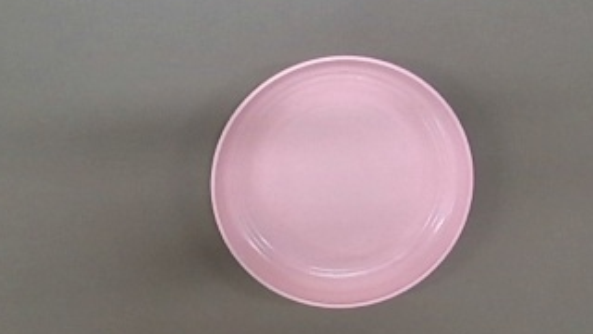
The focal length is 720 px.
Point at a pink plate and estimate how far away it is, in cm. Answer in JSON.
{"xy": [343, 162], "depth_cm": 56.1}
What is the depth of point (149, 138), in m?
0.550
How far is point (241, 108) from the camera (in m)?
0.522
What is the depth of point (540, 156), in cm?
57.1
